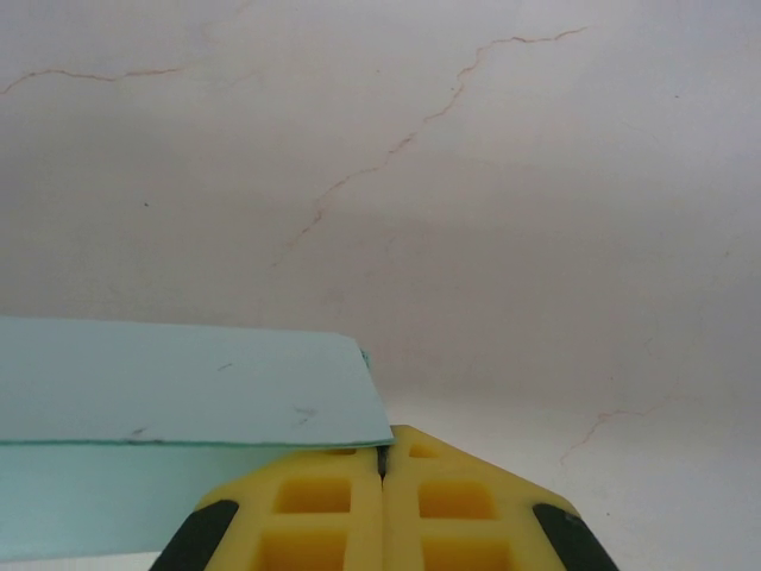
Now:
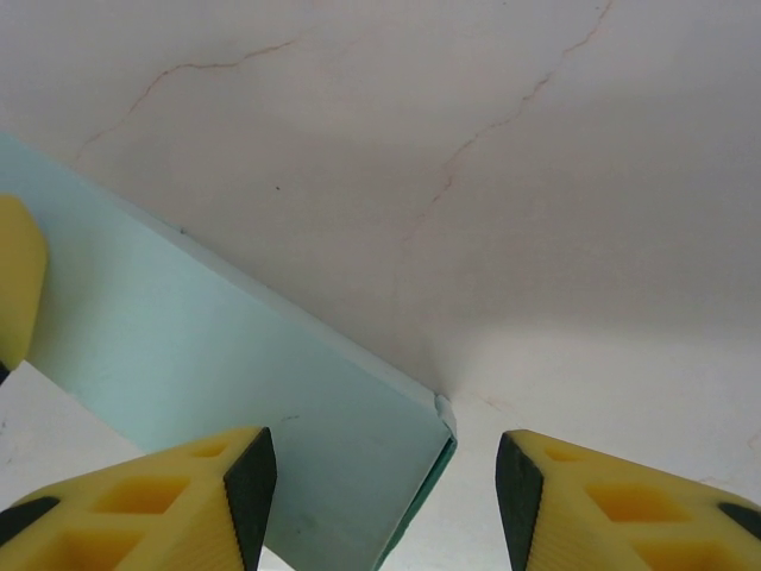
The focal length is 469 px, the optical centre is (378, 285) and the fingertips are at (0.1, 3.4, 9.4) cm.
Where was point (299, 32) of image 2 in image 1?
[185, 62]
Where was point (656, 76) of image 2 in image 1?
[498, 150]
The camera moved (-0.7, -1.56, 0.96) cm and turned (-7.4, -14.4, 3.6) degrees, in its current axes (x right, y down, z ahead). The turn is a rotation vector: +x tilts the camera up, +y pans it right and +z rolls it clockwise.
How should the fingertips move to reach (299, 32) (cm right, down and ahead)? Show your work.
Match in image 1: (185, 62)
Lens distortion: small
Corrected for the turn = (185, 62) rotated by (7.4, 14.4, -3.6) degrees = (289, 12)
Shift in y = 12 − 32 = -20 px
Pixels from centre = 12 − 285 = -273 px
Depth = (focal length × move down − pixels from centre × move ahead) / shift = (469 × (-1.56) − (-273) × 0.96) / (-20) = (-731.64 − (-262.08)) / (-20) = -469.56 / (-20) = 23.5 cm
Right of the camera = (x − centre x) × depth / focal length = (299 − 378) × 23.5 / 469 = -4.0 cm
Down from the camera = (y − centre y) × depth / focal length = (32 − 285) × 23.5 / 469 = -12.7 cm
From the fingertips = (right, down, depth) − fingertips = (-4.0, -12.7, 23.5) − (0.1, 3.4, 9.4) = (-4.1, -16.1, 14.1) cm
Would the fingertips close on that exact spot? no
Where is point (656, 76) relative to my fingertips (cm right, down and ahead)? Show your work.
Match in image 1: (498, 150)
Lens distortion: small, but there's too little parallax to triangulate reliably
Depth by eye ≈ 20.3 cm
Right of the camera ≈ 12.2 cm
Down from the camera ≈ -9.2 cm
From the fingertips = (right, down, depth) − fingertips = (12.2, -9.2, 20.3) − (0.1, 3.4, 9.4) = (12.1, -12.6, 10.9) cm
Would the fingertips close on that exact spot? no
